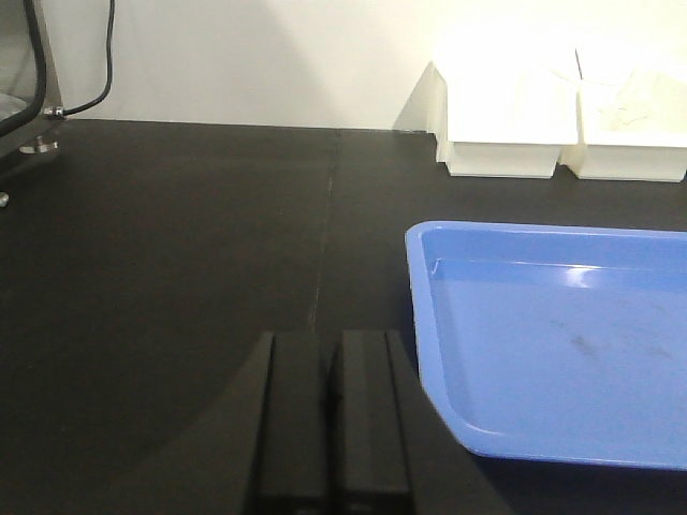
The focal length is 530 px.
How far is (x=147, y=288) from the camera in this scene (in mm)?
458

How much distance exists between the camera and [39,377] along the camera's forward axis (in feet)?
1.193

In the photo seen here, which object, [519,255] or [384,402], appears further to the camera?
[519,255]

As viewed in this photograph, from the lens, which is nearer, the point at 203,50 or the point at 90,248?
the point at 90,248

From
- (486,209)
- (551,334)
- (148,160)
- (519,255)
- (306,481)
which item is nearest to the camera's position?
(306,481)

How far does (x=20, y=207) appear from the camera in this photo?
59.2 centimetres

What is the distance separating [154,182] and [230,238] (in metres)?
0.179

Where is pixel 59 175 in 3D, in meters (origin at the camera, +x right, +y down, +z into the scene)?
(-0.342, -0.074, 0.676)

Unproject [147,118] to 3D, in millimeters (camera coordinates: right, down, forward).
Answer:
(-298, -189, 872)

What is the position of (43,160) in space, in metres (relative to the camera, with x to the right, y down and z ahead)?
(-0.386, -0.100, 0.722)

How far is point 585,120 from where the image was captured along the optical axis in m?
0.640

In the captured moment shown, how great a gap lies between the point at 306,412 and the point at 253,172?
62.5 centimetres

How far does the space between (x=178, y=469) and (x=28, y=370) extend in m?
0.359

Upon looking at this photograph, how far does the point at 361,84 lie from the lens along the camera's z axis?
83.8 centimetres

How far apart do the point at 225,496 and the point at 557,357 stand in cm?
36.8

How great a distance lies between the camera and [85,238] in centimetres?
53.1

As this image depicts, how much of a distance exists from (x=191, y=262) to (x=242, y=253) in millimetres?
48

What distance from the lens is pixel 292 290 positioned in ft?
1.510

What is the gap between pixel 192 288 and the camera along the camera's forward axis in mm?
460

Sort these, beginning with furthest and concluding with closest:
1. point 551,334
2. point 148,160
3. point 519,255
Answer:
1. point 148,160
2. point 519,255
3. point 551,334

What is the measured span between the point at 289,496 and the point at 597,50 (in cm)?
88.9

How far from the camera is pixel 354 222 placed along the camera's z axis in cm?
57.3

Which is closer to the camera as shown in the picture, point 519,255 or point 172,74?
point 519,255
